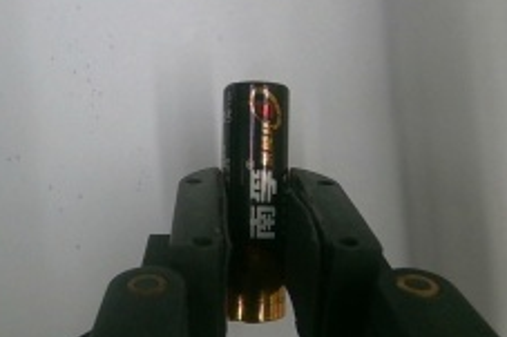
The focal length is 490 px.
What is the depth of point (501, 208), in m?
0.14
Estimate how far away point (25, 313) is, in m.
0.13
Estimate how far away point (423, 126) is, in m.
0.14
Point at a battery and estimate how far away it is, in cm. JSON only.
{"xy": [253, 99], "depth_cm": 9.0}
